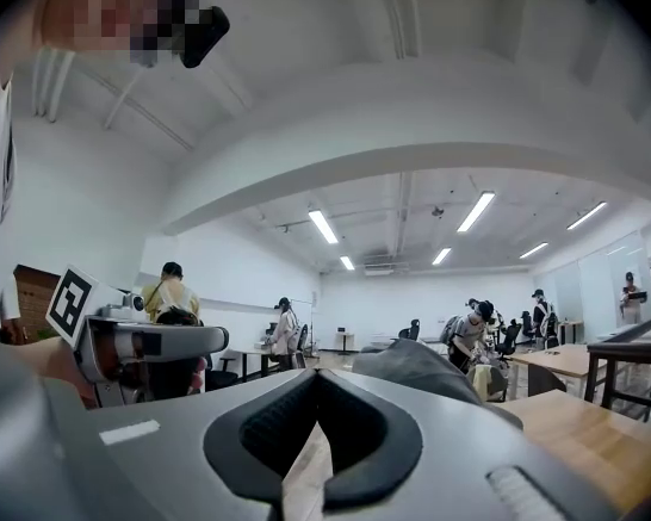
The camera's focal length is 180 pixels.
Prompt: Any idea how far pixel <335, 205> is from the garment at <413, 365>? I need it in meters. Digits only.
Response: 3.74

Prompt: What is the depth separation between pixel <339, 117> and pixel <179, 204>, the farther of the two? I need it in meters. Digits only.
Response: 0.48

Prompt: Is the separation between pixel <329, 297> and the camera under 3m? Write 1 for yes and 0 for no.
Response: 0

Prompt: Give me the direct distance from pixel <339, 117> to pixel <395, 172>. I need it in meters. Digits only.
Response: 0.62

